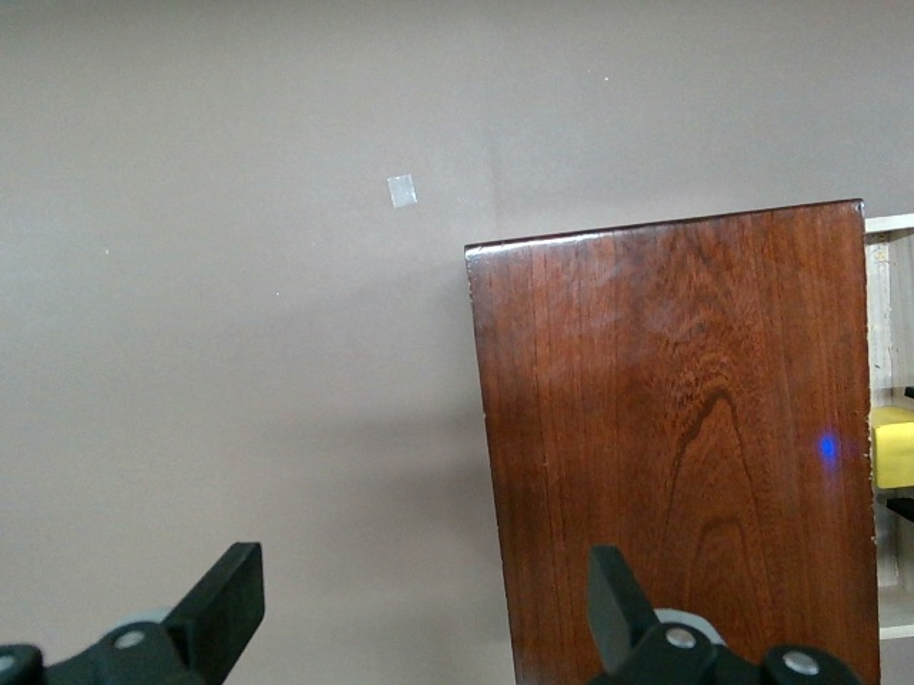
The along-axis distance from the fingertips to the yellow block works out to 9.9 inches.
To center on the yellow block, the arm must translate right.
